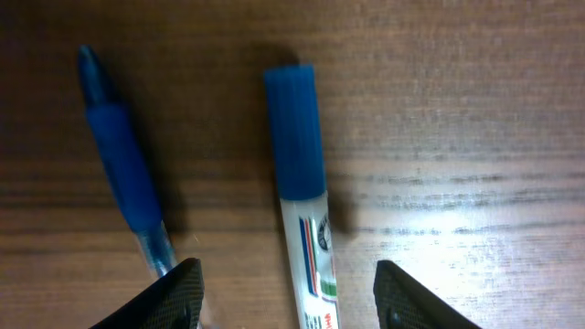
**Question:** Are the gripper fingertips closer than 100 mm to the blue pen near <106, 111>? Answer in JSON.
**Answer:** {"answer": true}

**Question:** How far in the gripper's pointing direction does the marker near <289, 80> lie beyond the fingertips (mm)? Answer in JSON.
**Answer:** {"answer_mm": 10}

